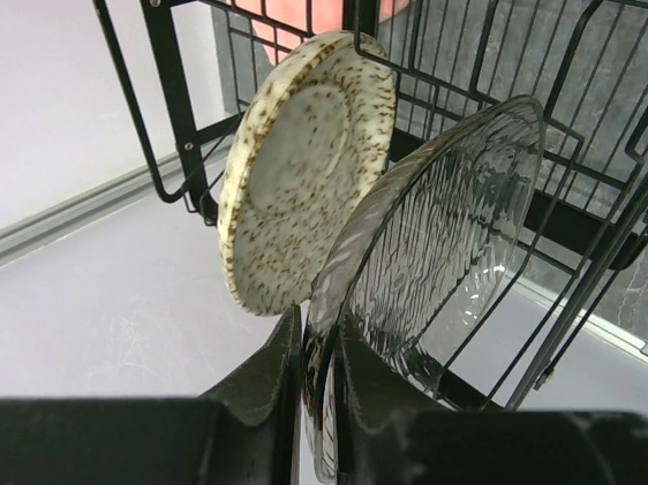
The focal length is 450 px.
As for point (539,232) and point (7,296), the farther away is point (7,296).
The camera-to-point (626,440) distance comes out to 3.2 centimeters.
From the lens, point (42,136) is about 55.0 centimeters away.
